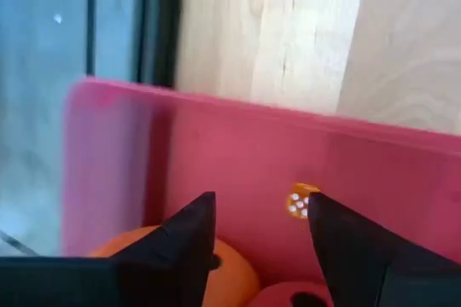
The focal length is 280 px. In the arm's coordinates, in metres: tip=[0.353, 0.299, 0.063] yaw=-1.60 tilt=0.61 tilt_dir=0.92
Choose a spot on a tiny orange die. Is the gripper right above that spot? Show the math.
Tiny orange die: at (299, 202)
Spot straight below the gripper: (295, 190)
Offset right in the picture ~ 0.002 m
Offset up in the picture ~ -0.006 m
Picture right, in the arm's axes = (cos(yaw), sin(yaw)) = (cos(-1.60), sin(-1.60)) = (-0.029, -1.000)
Picture up, in the arm's axes = (-sin(yaw), cos(yaw)) = (1.000, -0.029)
Move = offset right * picture right + offset up * picture up = 0.002 * (-0.029, -1.000) + (-0.006) * (1.000, -0.029) = (-0.006, -0.002) m
New position = tip + move = (0.353, 0.299) + (-0.006, -0.002) = (0.347, 0.297) m
Distance to move = sqrt((-0.006)**2 + (-0.002)**2) = 0.006 m
Lined up (within 0.02 m)? 0.006 < 0.02, so yes
